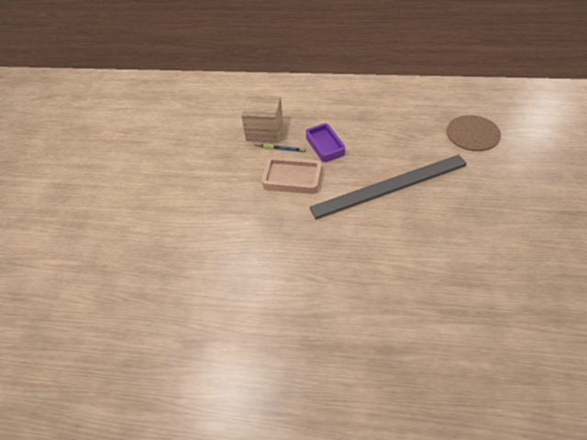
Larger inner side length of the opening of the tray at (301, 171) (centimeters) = 7.8
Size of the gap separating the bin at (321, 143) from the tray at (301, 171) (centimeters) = 1.4
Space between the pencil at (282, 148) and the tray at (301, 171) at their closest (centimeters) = 3.0
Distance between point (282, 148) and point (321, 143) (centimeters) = 6.7
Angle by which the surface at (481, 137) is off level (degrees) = 0
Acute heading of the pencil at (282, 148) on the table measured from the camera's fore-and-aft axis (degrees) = 73
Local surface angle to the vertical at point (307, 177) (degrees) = 90
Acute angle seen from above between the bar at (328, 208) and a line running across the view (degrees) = 22
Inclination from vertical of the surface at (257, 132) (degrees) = 0
